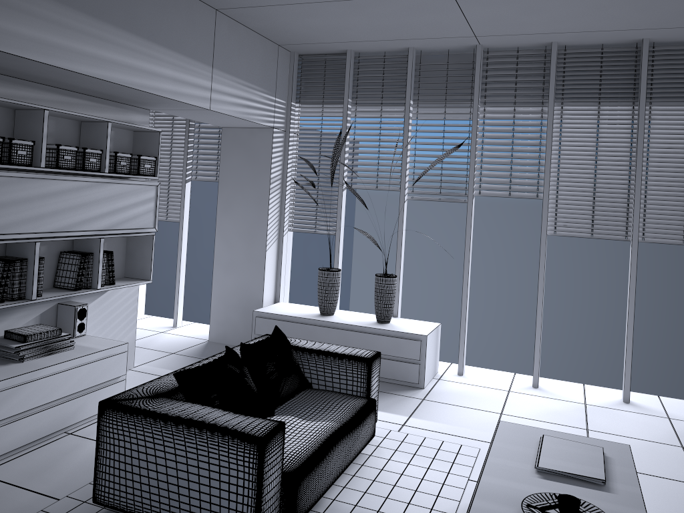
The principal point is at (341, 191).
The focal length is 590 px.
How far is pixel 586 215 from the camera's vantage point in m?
5.20

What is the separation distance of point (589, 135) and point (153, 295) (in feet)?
31.0

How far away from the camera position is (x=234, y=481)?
2.48 meters

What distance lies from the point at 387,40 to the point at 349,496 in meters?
3.87

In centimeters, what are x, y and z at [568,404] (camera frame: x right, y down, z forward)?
(183, 173, 478)

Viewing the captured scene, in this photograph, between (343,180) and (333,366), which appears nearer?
(333,366)

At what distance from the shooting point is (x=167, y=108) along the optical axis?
492 centimetres

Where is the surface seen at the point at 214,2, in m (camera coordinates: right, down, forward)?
(-1.01, -1.50, 4.68)

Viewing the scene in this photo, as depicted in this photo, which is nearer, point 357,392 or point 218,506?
point 218,506

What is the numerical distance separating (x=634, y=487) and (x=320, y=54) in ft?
15.7

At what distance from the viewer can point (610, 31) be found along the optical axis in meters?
4.81

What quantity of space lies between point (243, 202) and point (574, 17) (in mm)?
3466

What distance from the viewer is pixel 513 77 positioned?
215 inches

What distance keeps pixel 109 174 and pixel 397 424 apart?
8.96 feet

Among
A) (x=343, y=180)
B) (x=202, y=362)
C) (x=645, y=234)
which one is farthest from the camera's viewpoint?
(x=343, y=180)

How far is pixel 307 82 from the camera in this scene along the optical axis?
20.3ft

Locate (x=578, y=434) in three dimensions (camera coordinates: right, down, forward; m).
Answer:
(1.67, 1.72, 4.15)

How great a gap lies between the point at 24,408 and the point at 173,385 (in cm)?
103

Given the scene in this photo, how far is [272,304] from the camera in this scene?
5.91 meters

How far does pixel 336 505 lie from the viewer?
299 cm

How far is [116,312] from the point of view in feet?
15.8

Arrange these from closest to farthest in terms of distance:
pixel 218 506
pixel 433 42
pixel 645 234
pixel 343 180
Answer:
1. pixel 218 506
2. pixel 645 234
3. pixel 433 42
4. pixel 343 180

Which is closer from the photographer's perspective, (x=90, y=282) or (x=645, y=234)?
(x=90, y=282)
